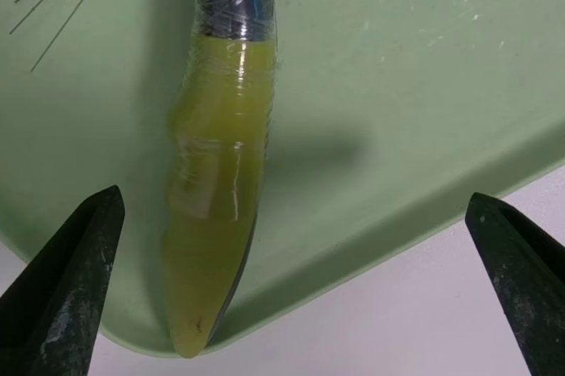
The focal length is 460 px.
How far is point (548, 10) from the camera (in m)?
0.143
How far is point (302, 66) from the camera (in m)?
0.144
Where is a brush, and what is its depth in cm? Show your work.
Location: (216, 199)
Edges: (176, 155), (264, 165)
Apparent size = √((264 - 176)² + (165 - 155)²) = 89 px
Real size ≈ 2.4 cm
Depth = focal length · real size / apparent size = 460 · 2.4 / 89 = 12.4 cm
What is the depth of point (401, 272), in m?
0.187
